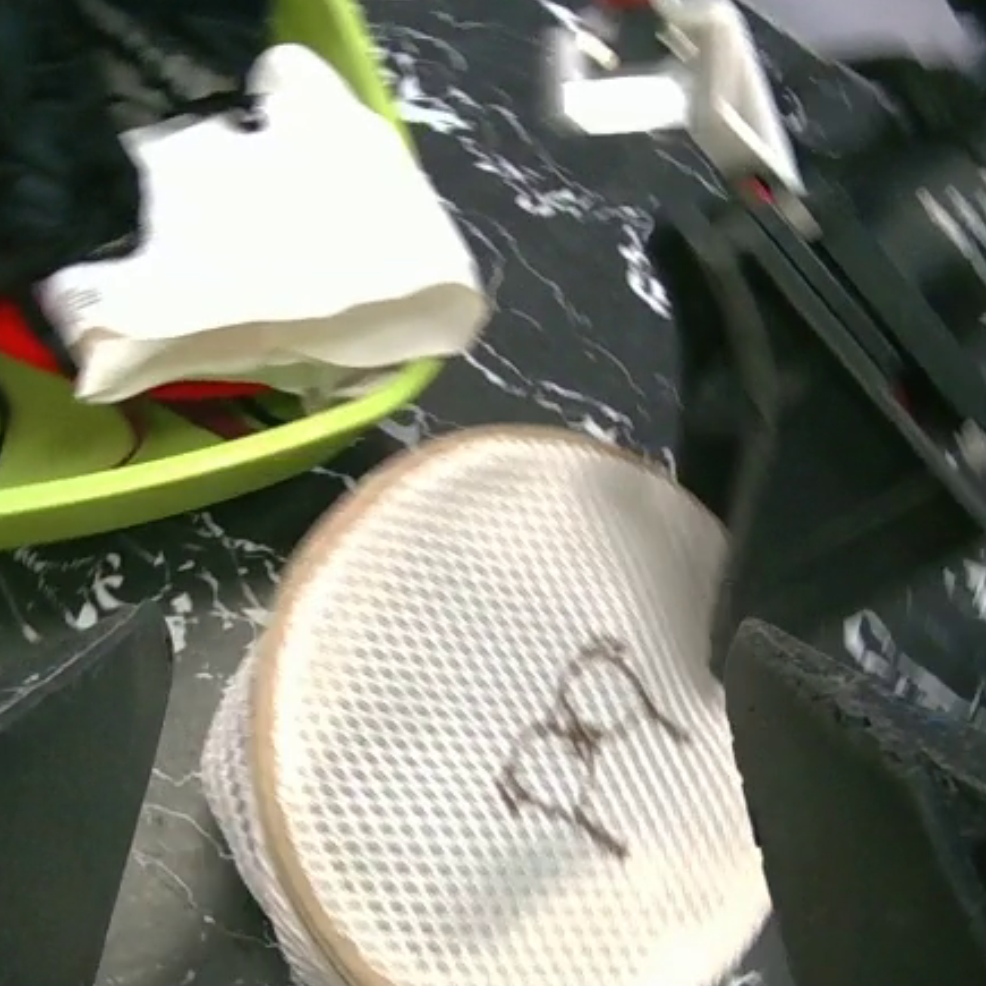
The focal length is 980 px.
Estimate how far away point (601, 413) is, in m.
0.448
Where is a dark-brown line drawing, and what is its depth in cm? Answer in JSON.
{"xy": [583, 737], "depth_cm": 26.2}
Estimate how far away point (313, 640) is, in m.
0.241
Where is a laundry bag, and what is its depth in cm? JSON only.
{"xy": [477, 801], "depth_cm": 24.4}
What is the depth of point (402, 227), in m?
0.331
